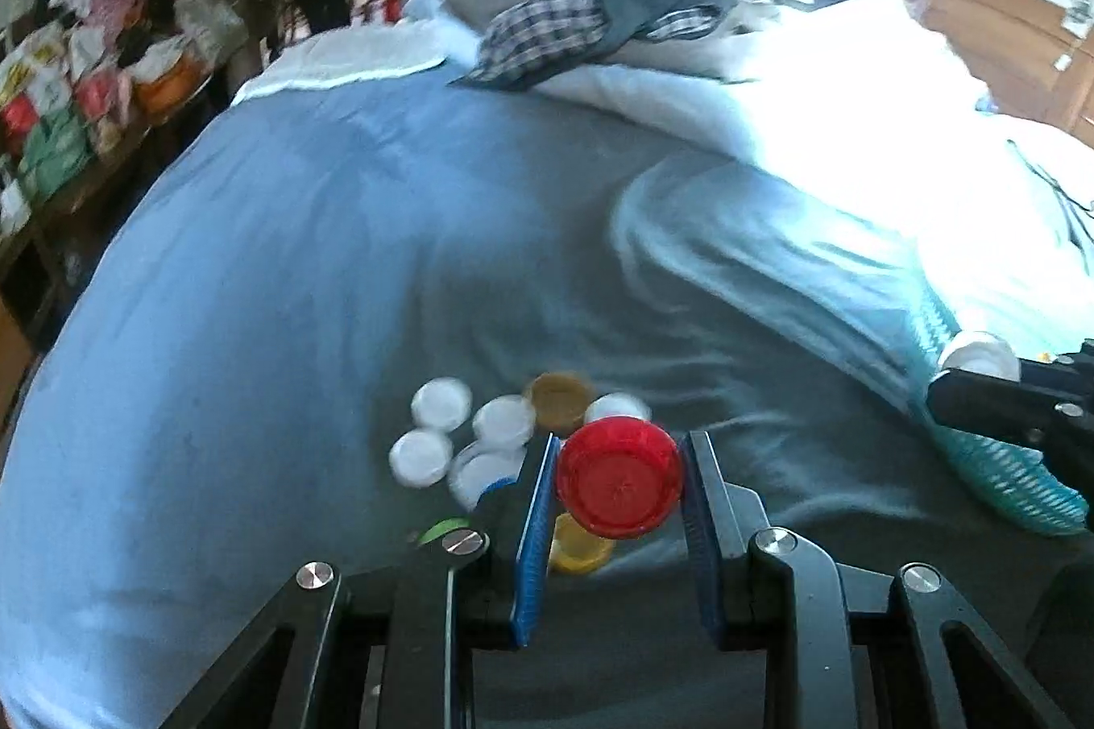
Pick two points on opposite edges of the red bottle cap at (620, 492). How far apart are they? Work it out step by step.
Real size ≈ 3.0 cm
Endpoints: (620, 416), (620, 540)
Size in pixels = 540 - 416 = 124 px
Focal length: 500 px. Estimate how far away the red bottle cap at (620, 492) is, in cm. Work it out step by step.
Depth = focal length · real size / size in pixels = 500 · 3.0 / 124 = 12.1 cm
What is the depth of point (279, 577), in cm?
17.7
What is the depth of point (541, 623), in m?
0.189
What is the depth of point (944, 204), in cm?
54.7
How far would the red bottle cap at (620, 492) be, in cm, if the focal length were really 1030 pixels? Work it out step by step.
Depth = focal length · real size / size in pixels = 1030 · 3.0 / 124 = 24.9 cm
